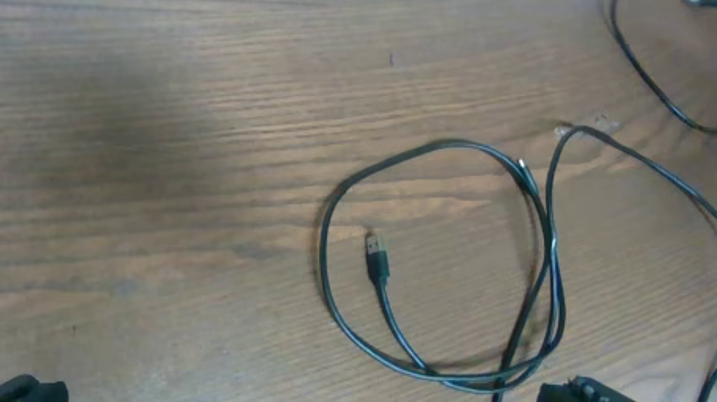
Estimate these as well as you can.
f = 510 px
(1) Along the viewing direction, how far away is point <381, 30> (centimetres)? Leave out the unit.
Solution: 43.5
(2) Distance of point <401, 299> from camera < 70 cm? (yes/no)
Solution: Yes.
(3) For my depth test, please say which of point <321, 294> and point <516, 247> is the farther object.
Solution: point <516, 247>
